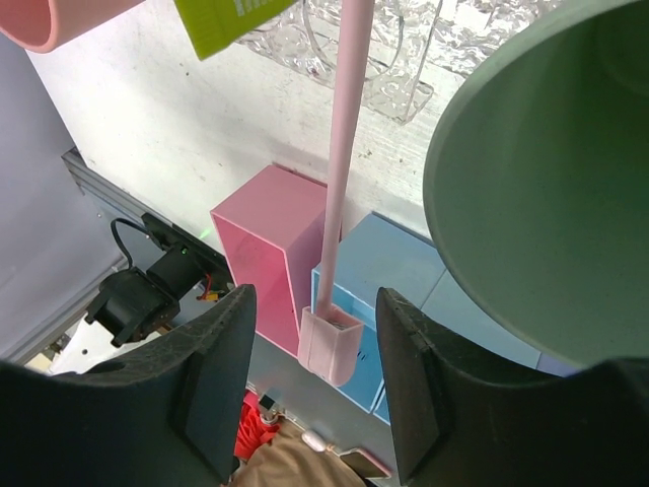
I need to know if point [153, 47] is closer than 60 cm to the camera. yes
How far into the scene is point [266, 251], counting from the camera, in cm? 39.3 cm
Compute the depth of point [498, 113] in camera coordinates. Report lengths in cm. 9.5 cm
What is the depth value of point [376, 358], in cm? 40.1 cm
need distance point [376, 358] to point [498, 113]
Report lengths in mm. 340 mm
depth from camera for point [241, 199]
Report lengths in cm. 31.0 cm
